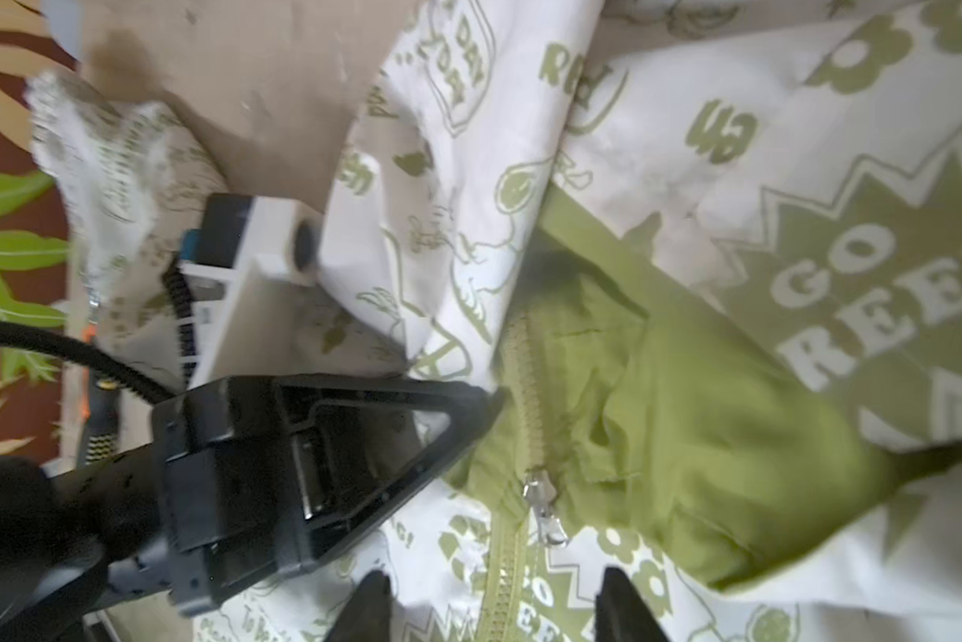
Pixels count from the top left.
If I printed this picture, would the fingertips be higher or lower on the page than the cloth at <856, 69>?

lower

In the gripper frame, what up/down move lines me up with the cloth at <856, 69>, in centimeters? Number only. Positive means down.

-7.8

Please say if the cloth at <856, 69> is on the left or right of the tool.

right

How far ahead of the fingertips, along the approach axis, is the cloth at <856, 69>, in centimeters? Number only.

5.0

